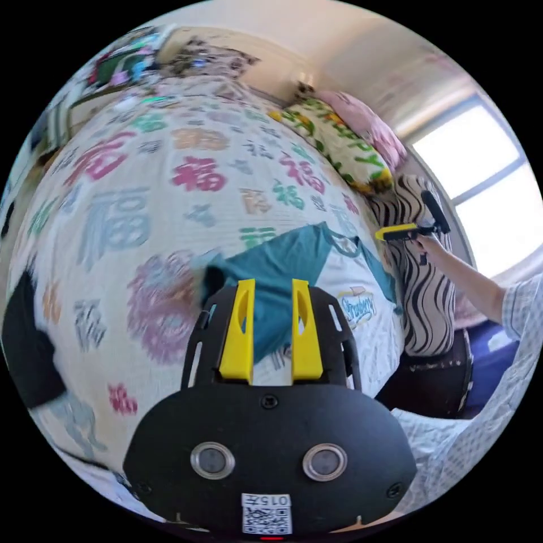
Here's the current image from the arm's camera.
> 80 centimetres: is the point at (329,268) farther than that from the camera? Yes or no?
no
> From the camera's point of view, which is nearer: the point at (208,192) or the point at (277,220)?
the point at (208,192)
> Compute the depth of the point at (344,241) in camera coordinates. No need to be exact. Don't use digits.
fifty-two centimetres
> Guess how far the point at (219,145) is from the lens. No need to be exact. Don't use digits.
thirty-nine centimetres
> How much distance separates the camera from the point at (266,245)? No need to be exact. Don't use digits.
thirty-five centimetres
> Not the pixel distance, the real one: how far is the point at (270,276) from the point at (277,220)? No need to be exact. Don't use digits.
sixteen centimetres
